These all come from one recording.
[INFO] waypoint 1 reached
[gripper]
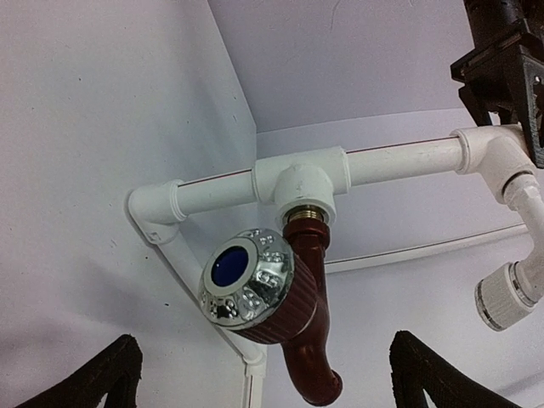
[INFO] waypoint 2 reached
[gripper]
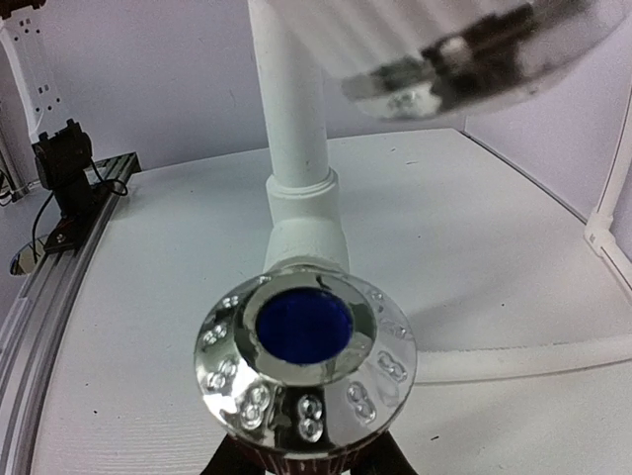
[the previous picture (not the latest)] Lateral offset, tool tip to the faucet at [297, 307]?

0.8cm to the right

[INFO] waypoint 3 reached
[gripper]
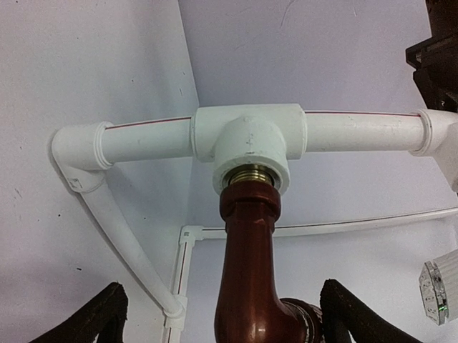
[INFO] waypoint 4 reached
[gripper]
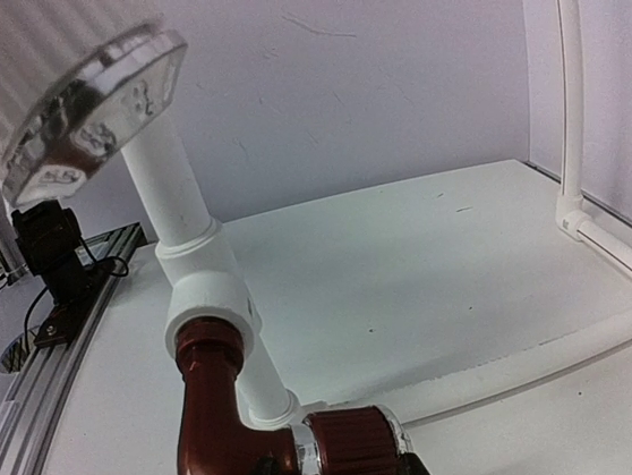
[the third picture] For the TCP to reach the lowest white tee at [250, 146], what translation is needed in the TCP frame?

1.0cm to the right / 4.9cm up / 4.3cm forward

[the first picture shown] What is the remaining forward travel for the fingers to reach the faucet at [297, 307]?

0.7cm

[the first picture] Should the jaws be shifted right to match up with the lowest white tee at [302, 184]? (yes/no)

yes

